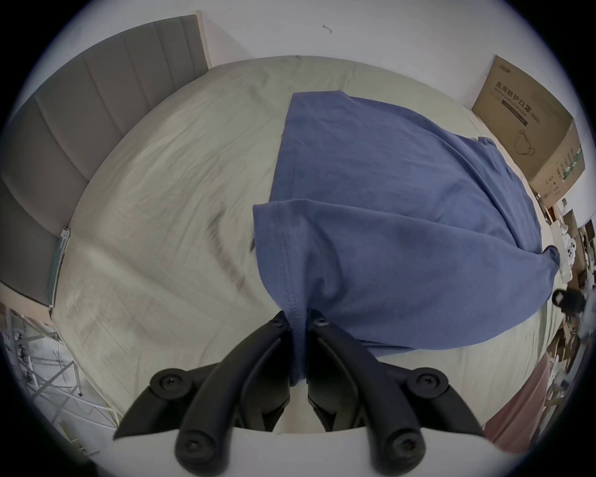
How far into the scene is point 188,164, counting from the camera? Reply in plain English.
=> The distance between the camera and point 188,164 comes out to 7.2 inches.
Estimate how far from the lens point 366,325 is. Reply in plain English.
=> In camera coordinates, point 366,325 has a depth of 4.6 inches.
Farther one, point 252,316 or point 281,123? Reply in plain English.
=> From the camera's viewpoint, the farther of point 252,316 and point 281,123 is point 281,123.
